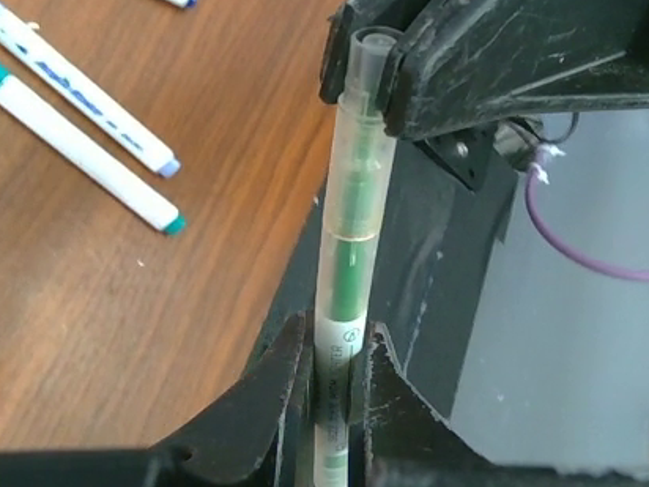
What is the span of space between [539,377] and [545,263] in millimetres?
93

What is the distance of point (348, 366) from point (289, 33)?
290 mm

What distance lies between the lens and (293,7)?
0.37 metres

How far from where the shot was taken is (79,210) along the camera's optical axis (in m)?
0.27

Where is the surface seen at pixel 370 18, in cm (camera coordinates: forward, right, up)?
(8.4, 0.6, 3.1)

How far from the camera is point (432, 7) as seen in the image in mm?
80

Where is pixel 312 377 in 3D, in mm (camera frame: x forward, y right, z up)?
(103, -2, -22)

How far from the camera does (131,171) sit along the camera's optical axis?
286 millimetres

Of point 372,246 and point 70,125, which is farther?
point 70,125

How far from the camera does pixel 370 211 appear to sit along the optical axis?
0.10m

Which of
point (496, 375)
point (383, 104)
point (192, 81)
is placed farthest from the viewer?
point (496, 375)

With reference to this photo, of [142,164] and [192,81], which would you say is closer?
[142,164]

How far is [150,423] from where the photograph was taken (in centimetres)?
27.5

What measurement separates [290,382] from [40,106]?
207 millimetres

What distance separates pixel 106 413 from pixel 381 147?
0.21 m

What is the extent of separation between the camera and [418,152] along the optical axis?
0.41 metres

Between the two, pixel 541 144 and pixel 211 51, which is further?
pixel 541 144

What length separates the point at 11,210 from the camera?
252 millimetres

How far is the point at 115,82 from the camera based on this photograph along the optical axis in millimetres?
288

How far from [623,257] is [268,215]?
418mm

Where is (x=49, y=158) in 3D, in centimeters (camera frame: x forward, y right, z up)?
(26.4, -11.5, 3.6)

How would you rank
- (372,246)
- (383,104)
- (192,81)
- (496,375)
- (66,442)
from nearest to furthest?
1. (383,104)
2. (372,246)
3. (66,442)
4. (192,81)
5. (496,375)

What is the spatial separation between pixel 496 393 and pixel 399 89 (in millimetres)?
383
